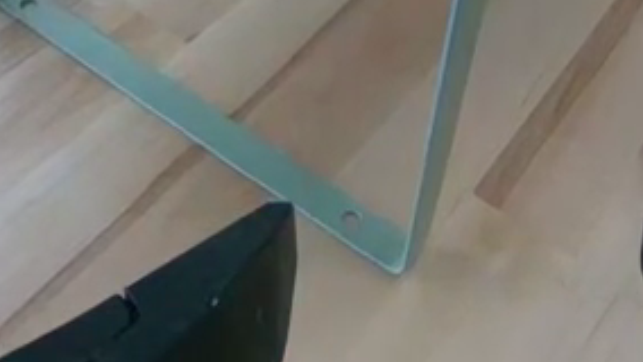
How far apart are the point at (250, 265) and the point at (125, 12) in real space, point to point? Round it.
26 centimetres

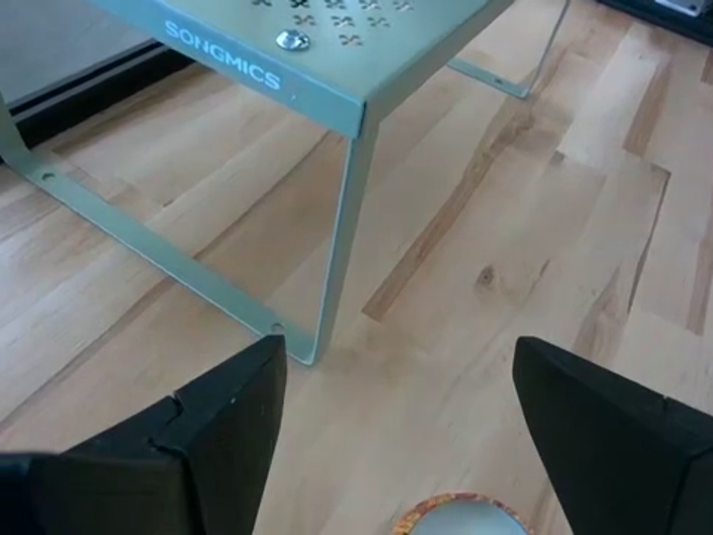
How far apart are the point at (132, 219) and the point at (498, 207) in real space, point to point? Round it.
23 centimetres

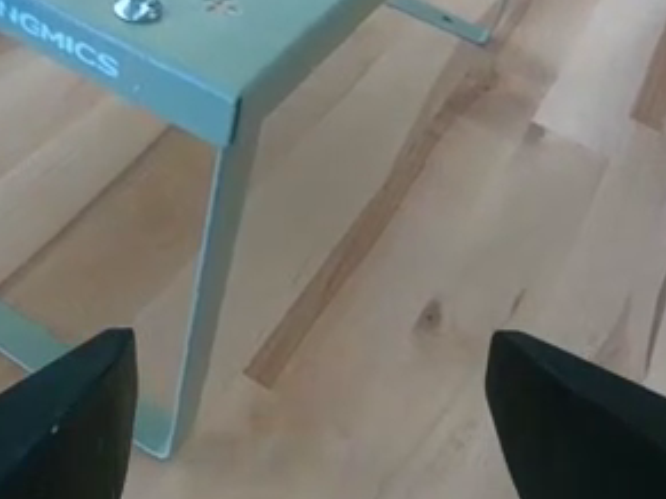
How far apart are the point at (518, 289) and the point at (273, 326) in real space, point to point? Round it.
11 centimetres

